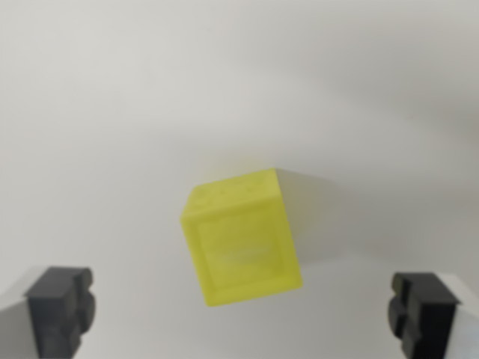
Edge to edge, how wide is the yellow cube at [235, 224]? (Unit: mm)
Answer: 52 millimeters
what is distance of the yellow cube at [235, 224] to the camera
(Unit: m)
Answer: 0.192 meters from the camera.
